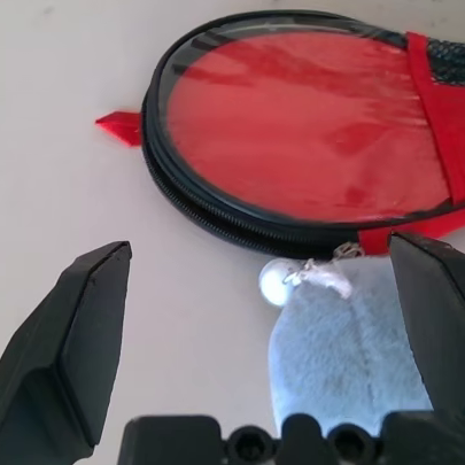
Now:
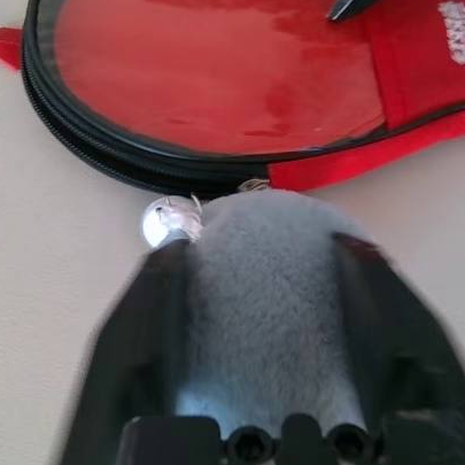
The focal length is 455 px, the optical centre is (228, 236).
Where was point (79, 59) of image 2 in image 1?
[190, 139]
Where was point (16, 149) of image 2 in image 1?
[138, 213]
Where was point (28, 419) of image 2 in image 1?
hidden
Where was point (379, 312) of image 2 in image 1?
on the gripper
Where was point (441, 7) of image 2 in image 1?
out of view
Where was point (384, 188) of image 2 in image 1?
hidden
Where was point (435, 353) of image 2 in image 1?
on the gripper
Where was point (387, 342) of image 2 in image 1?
on the gripper
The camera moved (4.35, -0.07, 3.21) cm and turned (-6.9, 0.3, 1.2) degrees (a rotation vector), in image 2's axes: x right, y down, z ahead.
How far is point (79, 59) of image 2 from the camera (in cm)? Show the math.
Match in image 1: (190, 139)
Lens distortion: small
With the camera's turn undone = (190, 139) rotated by (6.9, -0.3, -1.2) degrees = (184, 81)
Disparity in x = 184 - 79 = 105 px
Pixels from centre = 184 - 228 = -44 px
Depth = (focal length * move right - pixels from centre * move ahead) / disparity = (455 * 4.35 - (-44) * 3.21) / 105 = (1979.25 - (-141.24)) / 105 = 2120.49 / 105 = 20.2 cm
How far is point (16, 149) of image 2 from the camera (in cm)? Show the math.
Match in image 1: (138, 213)
Lens distortion: small
With the camera's turn undone = (138, 213) rotated by (6.9, -0.3, -1.2) degrees = (133, 159)
Disparity in x = 133 - 16 = 117 px
Pixels from centre = 133 - 228 = -95 px
Depth = (focal length * move right - pixels from centre * move ahead) / disparity = (455 * 4.35 - (-95) * 3.21) / 117 = (1979.25 - (-304.95)) / 117 = 2284.2 / 117 = 19.5 cm
